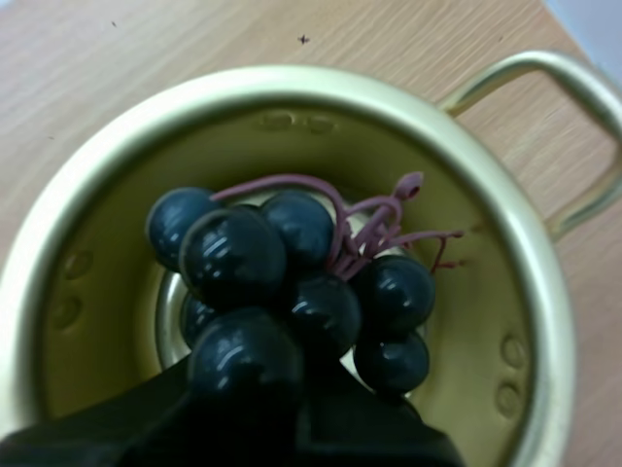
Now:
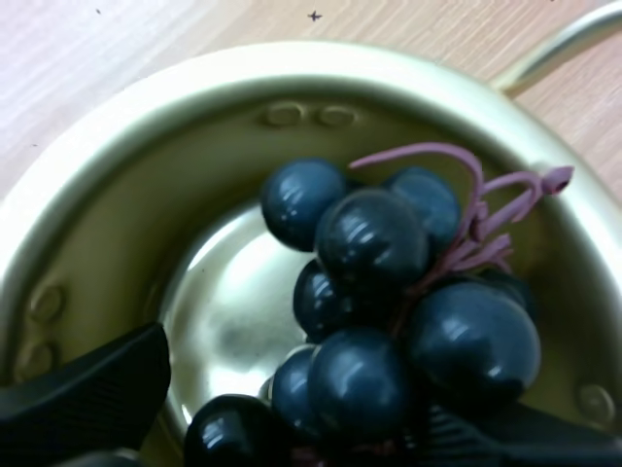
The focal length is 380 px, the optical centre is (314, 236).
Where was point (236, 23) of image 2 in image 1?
[235, 42]
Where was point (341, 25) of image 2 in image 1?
[325, 48]
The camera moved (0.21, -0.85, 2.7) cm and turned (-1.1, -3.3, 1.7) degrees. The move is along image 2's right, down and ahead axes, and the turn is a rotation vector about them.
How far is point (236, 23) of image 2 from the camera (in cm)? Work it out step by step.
Same point in image 1: (235, 42)
Lens distortion: small
Corrected for the turn = (235, 42) rotated by (1.1, 3.3, -1.7) degrees = (251, 37)
Parallax in x = 251 - 236 = 15 px
Pixels from centre = 251 - 314 = -63 px
Depth = (focal length * move right - pixels from centre * move ahead) / parallax = (380 * 0.21 - (-63) * 2.7) / 15 = (79.8 - (-170.1)) / 15 = 249.9 / 15 = 16.7 cm
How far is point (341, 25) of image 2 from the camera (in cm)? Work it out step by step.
Same point in image 1: (325, 48)
Lens distortion: small
Corrected for the turn = (325, 48) rotated by (1.1, 3.3, -1.7) degrees = (341, 38)
Parallax in y = 38 - 25 = 13 px
Pixels from centre = 38 - 236 = -198 px
Depth = (focal length * move down - pixels from centre * move ahead) / parallax = (380 * (-0.85) - (-198) * 2.7) / 13 = (-323 - (-534.6)) / 13 = 211.6 / 13 = 16.3 cm
